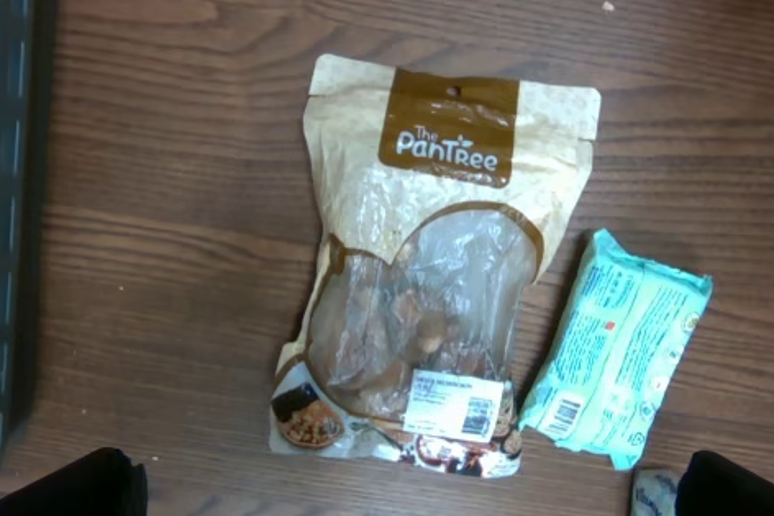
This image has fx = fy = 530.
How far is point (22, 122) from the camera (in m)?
0.25
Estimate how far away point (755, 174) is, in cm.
31.5
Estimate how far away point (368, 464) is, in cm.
32.9
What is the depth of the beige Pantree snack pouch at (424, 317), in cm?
29.7
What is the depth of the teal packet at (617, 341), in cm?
30.2
